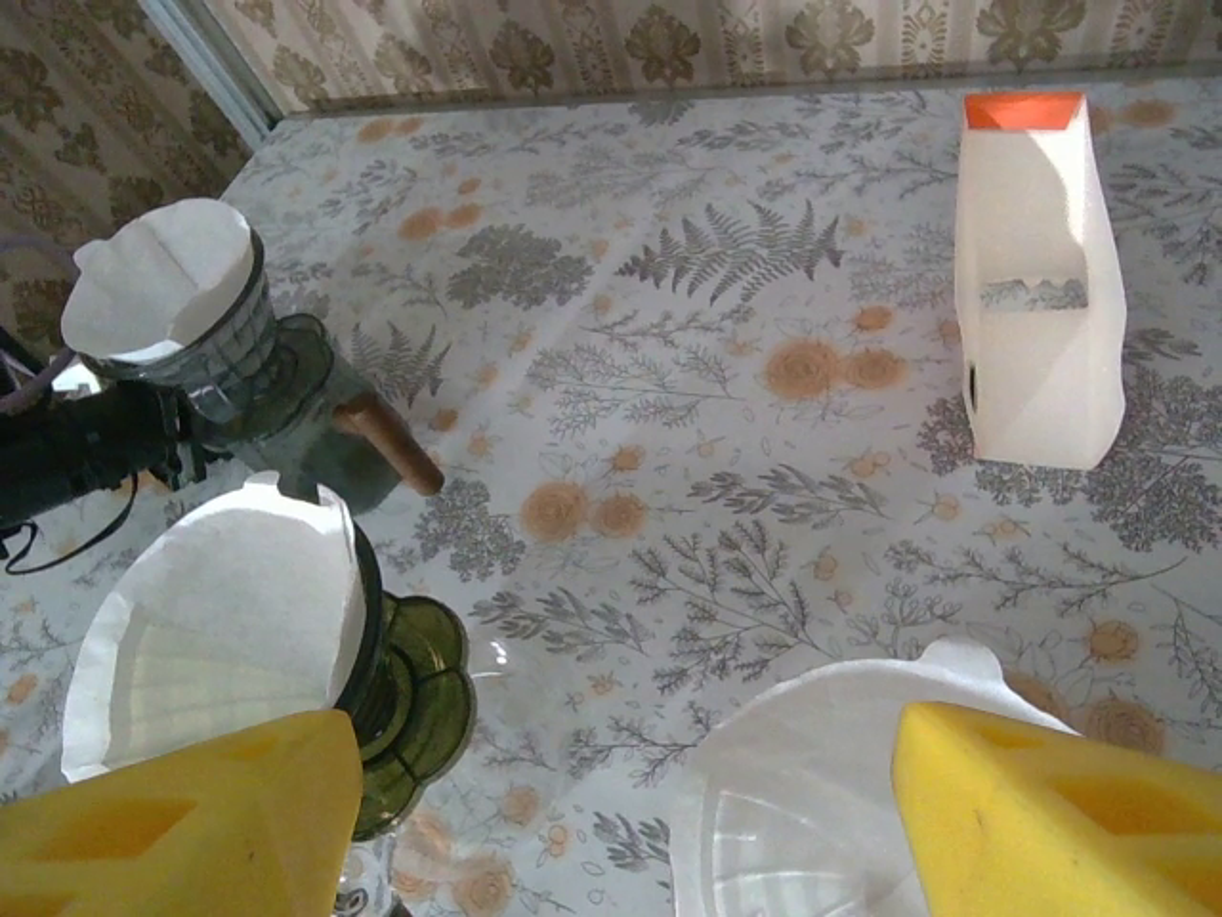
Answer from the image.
Moving the white box at column 1032, row 268 toward the green dripper at column 411, row 698: up or down, as seen in the picture?
Answer: down
Which way, left or right, should the grey dripper at column 258, row 373 be dragged across the image to reach the white box at column 1032, row 268?
Answer: right
To reach where the white box at column 1032, row 268 sits, must the green dripper at column 411, row 698 move closer to the camera or farther from the camera?
Answer: farther
